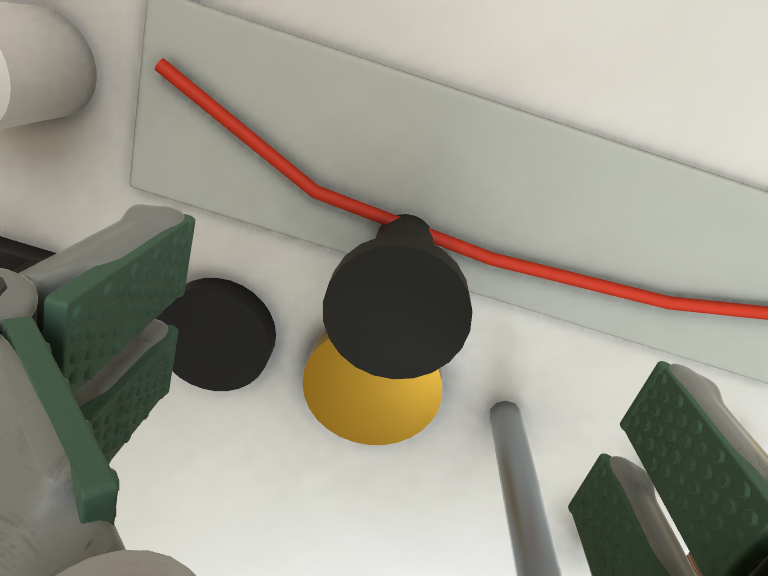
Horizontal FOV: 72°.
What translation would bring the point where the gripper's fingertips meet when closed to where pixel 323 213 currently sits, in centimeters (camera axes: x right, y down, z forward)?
(-3.0, -5.4, 9.7)

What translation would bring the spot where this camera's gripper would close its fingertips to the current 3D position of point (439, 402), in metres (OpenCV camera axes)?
(0.023, 0.033, 0.124)

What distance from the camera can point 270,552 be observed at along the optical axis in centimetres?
32.9

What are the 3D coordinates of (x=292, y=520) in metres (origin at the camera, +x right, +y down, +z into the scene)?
(-0.054, 0.138, 0.316)

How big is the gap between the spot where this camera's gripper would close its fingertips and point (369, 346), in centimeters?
4.2

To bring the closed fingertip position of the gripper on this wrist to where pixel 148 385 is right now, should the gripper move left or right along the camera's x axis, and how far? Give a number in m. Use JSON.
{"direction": "left", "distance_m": 0.059}

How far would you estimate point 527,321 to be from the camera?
251 mm

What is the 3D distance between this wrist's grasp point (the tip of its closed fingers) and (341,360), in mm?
121

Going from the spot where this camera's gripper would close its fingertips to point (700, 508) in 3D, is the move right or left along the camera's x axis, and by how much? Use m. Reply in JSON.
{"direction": "right", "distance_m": 0.055}

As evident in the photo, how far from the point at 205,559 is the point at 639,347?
286 millimetres

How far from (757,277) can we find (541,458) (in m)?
0.13

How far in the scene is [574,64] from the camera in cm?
20.4

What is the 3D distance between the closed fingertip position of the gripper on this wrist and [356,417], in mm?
139

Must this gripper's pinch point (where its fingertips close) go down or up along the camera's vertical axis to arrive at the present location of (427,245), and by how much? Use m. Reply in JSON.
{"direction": "up", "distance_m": 0.035}

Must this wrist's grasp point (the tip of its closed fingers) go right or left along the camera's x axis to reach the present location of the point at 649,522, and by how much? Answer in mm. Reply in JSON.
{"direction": "right", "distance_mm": 55}

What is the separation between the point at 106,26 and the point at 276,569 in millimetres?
310

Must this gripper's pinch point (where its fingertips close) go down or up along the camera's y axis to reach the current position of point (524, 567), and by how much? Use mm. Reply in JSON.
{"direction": "down", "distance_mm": 76}

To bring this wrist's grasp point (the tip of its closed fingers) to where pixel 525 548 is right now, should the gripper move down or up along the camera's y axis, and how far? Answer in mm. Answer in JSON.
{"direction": "down", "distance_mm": 72}

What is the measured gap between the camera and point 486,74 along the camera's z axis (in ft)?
0.68

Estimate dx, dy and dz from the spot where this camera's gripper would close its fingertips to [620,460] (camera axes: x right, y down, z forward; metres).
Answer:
(0.056, 0.022, 0.002)
